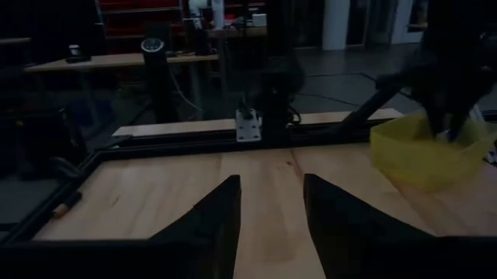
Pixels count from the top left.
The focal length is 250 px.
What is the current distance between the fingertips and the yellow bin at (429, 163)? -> The gap is 36.1 cm.
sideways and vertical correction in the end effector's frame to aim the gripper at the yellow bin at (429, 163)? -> Move 25.2 cm to the right and 9.9 cm down.
